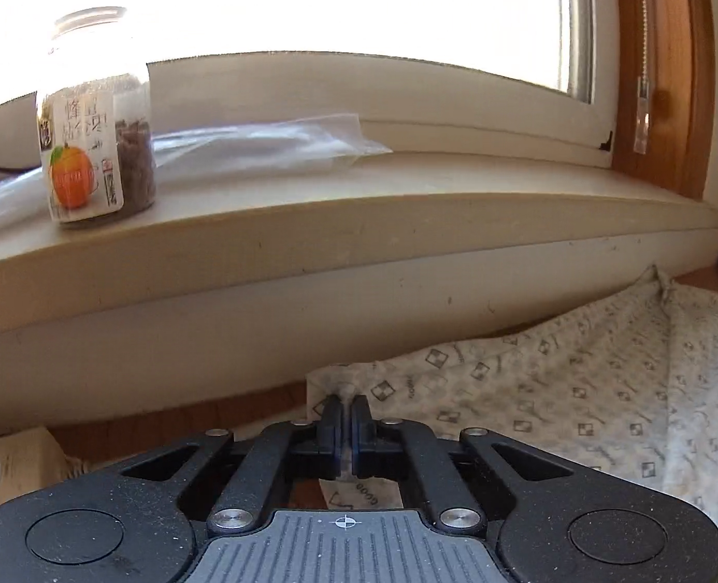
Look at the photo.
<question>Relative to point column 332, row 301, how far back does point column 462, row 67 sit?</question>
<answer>7 centimeters</answer>
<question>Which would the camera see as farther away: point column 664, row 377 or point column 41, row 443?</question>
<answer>point column 664, row 377</answer>
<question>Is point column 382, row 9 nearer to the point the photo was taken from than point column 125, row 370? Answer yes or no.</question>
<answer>no</answer>
